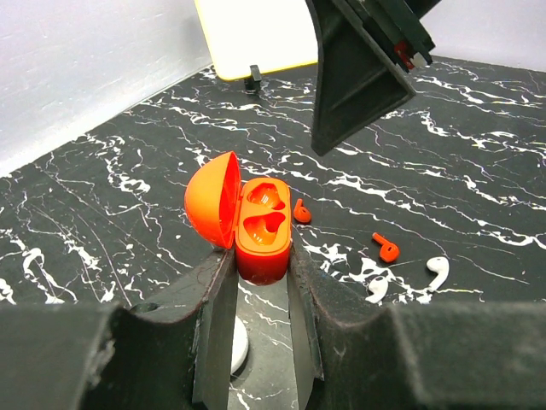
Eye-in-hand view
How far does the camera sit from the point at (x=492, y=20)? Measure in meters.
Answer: approx. 0.561m
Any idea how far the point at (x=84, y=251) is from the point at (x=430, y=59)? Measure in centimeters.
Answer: approx. 33.9cm
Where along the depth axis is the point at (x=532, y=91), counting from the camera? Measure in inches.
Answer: approx. 18.9in
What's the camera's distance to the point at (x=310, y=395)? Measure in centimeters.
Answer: approx. 7.0cm
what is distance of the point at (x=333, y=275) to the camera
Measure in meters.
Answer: approx. 0.288m
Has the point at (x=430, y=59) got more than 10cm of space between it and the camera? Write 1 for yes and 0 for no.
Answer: 1
